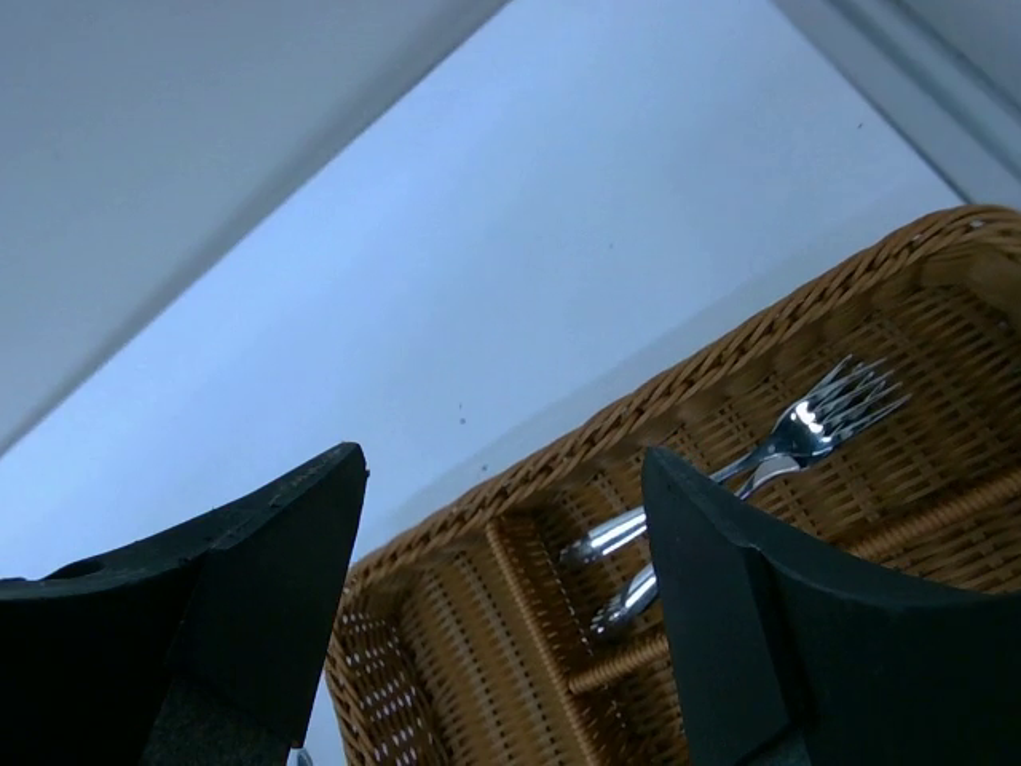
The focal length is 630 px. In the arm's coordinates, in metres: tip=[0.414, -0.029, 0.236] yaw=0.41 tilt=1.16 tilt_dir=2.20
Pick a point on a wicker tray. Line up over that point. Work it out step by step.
Wicker tray: at (463, 661)
Spot straight below the gripper: (695, 496)
Offset right in the picture ≈ -0.137 m
Offset up in the picture ≈ -0.093 m
Picture right, in the arm's axes = (cos(yaw), sin(yaw)) = (cos(0.41), sin(0.41)) = (0.917, 0.399)
Picture up, in the arm's axes = (-sin(yaw), cos(yaw)) = (-0.399, 0.917)
Move = offset right × picture right + offset up × picture up = -0.137 × (0.917, 0.399) + (-0.093) × (-0.399, 0.917) = (-0.089, -0.140) m
Goal = tip + move = (0.414, -0.029) + (-0.089, -0.140) = (0.325, -0.169) m
Distance to move = √((-0.089)² + (-0.140)²) = 0.166 m
Lined up to begin with (within 0.02 m)? 0.166 ≥ 0.02, so no
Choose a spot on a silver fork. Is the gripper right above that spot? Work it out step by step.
Silver fork: at (846, 406)
Spot straight below the gripper: (695, 496)
Offset right in the picture ≈ 0.076 m
Offset up in the picture ≈ 0.040 m
Picture right, in the arm's axes = (cos(yaw), sin(yaw)) = (cos(0.41), sin(0.41)) = (0.917, 0.399)
Picture up, in the arm's axes = (-sin(yaw), cos(yaw)) = (-0.399, 0.917)
Move = offset right × picture right + offset up × picture up = 0.076 × (0.917, 0.399) + 0.040 × (-0.399, 0.917) = (0.054, 0.067) m
Goal = tip + move = (0.414, -0.029) + (0.054, 0.067) = (0.468, 0.038) m
Distance to move = √(0.054² + 0.067²) = 0.086 m
Lined up (within 0.02 m)? 0.086 ≥ 0.02, so no
